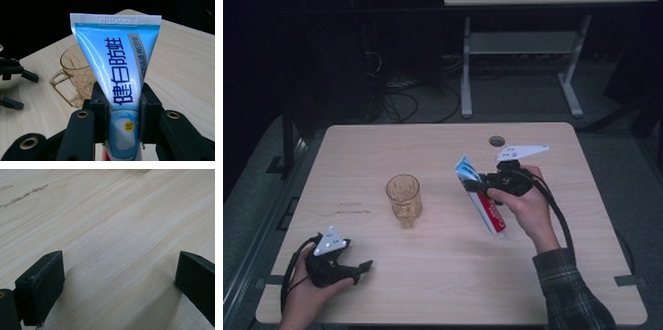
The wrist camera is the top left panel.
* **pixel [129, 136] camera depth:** 3.2 inches
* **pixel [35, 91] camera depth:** 14.0 inches
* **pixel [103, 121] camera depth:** 3.0 inches
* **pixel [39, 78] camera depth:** 15.3 inches
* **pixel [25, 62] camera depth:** 18.3 inches
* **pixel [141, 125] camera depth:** 3.2 inches
